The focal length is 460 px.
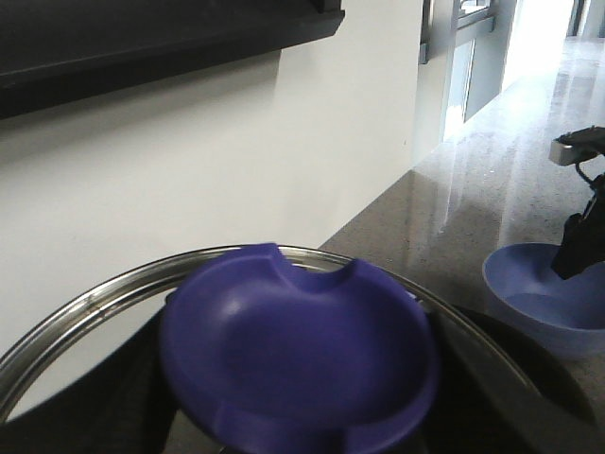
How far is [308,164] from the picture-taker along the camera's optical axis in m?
0.58

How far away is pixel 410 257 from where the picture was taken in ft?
2.08

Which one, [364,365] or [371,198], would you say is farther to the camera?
[371,198]

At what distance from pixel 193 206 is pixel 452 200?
48.9cm

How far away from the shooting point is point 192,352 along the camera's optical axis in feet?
0.29

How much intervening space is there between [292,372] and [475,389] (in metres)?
0.03

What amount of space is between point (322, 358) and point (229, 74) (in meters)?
0.38

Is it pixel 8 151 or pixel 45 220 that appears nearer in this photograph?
pixel 8 151

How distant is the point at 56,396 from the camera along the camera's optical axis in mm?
71

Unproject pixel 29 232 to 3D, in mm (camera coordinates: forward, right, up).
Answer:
(315, -183, -16)

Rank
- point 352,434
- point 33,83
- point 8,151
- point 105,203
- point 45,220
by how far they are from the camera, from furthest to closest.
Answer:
point 105,203 > point 45,220 > point 8,151 > point 33,83 > point 352,434

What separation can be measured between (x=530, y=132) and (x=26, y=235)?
3.304 ft

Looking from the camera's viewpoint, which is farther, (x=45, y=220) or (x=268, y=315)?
(x=45, y=220)

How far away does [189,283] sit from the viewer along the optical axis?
0.319 ft

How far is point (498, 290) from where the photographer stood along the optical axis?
53.4 centimetres

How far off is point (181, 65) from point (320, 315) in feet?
0.82

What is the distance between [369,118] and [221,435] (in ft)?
2.13

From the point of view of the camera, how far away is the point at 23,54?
0.23 meters

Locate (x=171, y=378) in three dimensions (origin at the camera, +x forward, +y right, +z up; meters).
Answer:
(0.081, -0.023, -0.030)

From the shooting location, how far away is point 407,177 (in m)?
0.86

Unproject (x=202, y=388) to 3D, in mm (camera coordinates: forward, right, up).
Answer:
(80, -17, -31)

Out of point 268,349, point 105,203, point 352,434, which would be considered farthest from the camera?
point 105,203

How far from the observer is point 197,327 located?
3.64 inches
